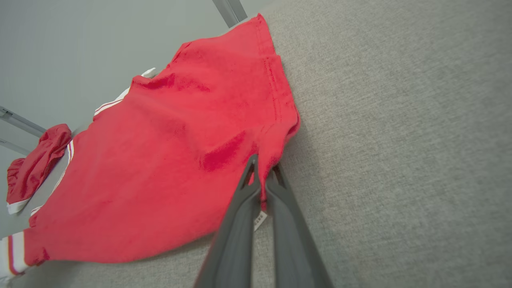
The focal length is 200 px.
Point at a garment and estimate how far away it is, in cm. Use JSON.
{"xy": [162, 150], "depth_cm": 20.8}
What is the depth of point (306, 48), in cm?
20.2
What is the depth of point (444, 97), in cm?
12.2
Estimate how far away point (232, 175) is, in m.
0.150
